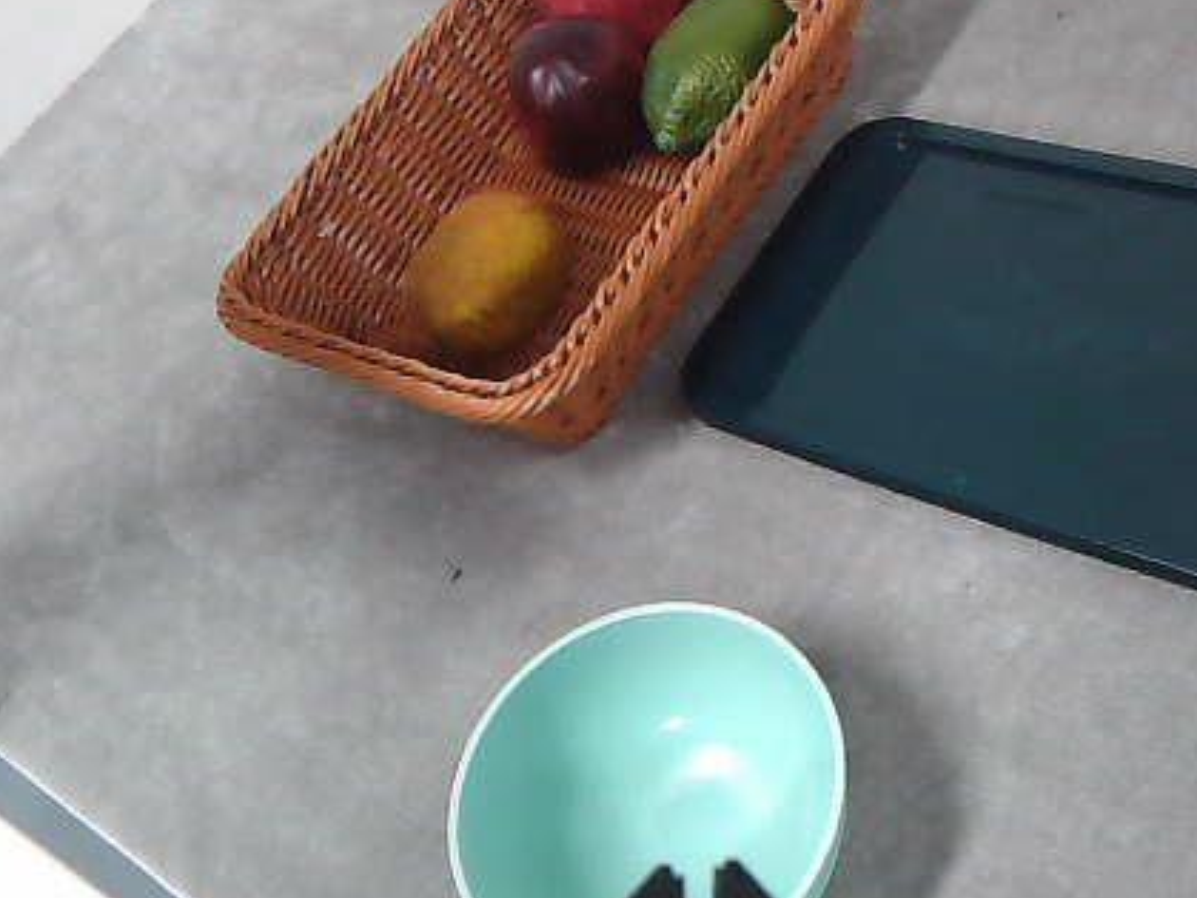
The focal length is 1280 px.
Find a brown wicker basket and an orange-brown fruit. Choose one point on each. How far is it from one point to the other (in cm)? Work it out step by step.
Brown wicker basket: pixel (648, 286), depth ≈ 46.9 cm
Orange-brown fruit: pixel (491, 266), depth ≈ 49.9 cm
Offset in the image plane ≈ 6.3 cm
Depth offset = 49.9 - 46.9 = 3.0 cm
Distance = √(offset in the image plane² + depth offset²) = √(6.3² + 3.0²) = 7.0 cm
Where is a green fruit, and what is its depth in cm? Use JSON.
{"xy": [713, 64], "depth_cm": 51.6}
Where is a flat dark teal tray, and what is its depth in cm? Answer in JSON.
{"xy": [1127, 357], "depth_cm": 44.8}
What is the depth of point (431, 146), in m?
0.583
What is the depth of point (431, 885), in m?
0.436
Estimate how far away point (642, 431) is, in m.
0.507
